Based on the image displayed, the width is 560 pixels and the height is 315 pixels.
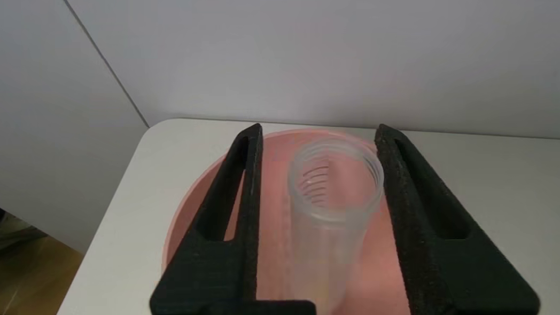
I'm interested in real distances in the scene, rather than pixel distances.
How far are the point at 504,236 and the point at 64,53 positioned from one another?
0.379 m

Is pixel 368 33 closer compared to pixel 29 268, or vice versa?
pixel 368 33

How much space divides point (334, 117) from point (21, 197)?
0.577 meters

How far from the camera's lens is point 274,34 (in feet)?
0.803

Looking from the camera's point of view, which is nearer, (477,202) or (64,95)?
(477,202)

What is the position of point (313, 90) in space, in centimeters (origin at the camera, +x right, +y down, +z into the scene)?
(2.9, -5.6, 28.5)

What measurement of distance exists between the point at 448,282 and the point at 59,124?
0.428 metres

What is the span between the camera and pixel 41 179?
525mm

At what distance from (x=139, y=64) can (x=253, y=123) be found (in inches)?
4.35

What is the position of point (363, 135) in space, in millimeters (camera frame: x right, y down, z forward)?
(75, -20, 308)

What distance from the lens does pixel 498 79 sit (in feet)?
0.802

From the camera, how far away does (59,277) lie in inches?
41.99

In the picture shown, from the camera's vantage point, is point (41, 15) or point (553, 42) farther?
point (41, 15)

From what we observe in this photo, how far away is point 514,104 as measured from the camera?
0.261 metres

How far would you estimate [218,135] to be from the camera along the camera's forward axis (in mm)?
329

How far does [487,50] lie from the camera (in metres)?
0.226

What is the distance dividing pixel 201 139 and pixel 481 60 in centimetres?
24.1

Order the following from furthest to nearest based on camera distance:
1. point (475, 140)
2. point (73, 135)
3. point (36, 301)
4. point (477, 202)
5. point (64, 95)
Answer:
point (36, 301) > point (73, 135) > point (64, 95) > point (475, 140) > point (477, 202)

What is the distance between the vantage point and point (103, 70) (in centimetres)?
30.4

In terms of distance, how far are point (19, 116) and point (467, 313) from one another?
0.458 metres

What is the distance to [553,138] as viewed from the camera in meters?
0.284

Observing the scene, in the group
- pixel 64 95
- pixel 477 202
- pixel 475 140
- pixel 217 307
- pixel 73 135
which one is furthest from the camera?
pixel 73 135

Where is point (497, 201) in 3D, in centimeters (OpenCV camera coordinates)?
(16.8, 3.4, 26.1)
